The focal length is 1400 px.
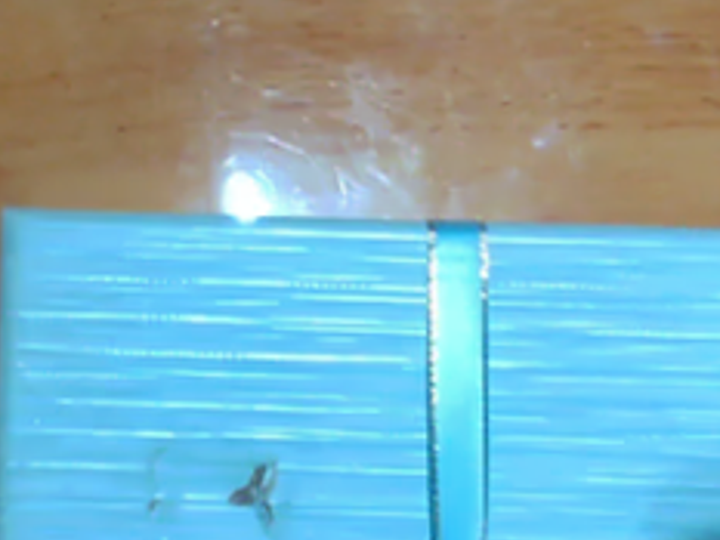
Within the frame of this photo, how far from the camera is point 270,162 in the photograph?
27.3 centimetres

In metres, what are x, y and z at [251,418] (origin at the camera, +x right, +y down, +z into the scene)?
(-0.018, 0.025, 0.233)

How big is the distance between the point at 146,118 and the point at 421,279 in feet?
0.23

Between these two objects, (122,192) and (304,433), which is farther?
(122,192)

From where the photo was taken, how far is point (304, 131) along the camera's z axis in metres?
0.27

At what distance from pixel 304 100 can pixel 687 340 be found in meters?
0.09

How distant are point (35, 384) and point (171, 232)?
0.113ft

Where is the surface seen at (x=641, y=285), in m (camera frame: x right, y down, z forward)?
(0.047, 0.003, 0.243)

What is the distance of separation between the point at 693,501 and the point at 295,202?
0.301 feet

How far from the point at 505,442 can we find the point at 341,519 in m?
0.03

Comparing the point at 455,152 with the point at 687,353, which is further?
the point at 455,152

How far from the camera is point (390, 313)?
23.7 centimetres

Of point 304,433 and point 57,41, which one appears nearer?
point 304,433

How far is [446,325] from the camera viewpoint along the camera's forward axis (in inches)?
9.38

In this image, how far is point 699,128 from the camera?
0.925ft

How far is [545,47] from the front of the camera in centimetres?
28.1

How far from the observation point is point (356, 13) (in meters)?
0.28

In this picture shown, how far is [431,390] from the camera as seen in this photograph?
0.776 ft

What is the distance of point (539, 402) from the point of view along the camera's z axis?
9.38 inches

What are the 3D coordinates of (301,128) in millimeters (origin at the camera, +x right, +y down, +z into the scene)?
(-11, -28, 274)

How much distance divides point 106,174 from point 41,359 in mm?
51
